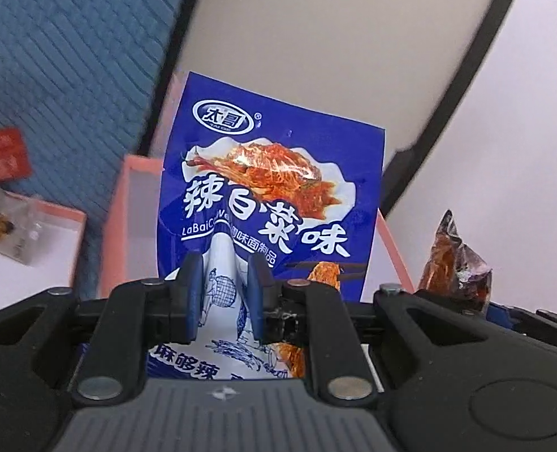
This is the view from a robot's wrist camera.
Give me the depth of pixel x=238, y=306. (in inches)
Approximately 5.7 inches.
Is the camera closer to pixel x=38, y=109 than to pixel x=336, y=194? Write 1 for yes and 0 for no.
0
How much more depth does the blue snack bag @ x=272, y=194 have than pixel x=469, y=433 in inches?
Approximately 5.4 inches.
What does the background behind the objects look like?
There is a pale, plain surface with a dark strip across it and a textured blue area at the upper left.
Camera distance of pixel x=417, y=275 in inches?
Approximately 29.6 inches.
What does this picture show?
A black gripper is in front of a blue food packet with Chinese writing and pictures of food on it, with white, pink-edged containers behind.
